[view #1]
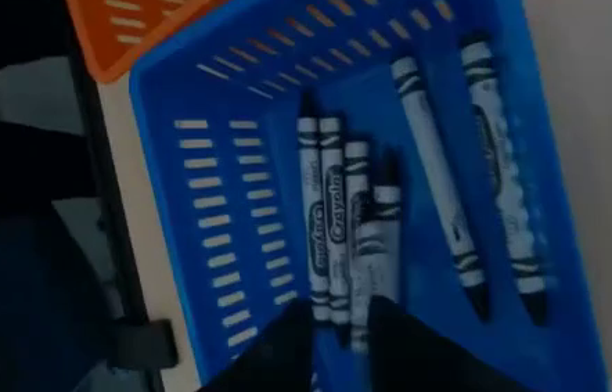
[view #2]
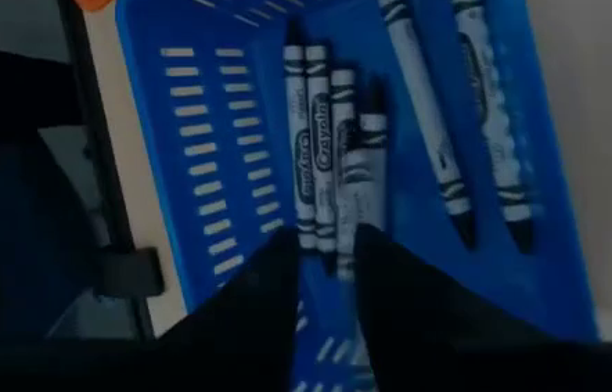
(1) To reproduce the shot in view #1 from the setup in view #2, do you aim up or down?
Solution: up
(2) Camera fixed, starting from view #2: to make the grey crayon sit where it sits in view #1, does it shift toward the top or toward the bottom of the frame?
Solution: toward the bottom
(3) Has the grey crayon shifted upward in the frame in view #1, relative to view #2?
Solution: no
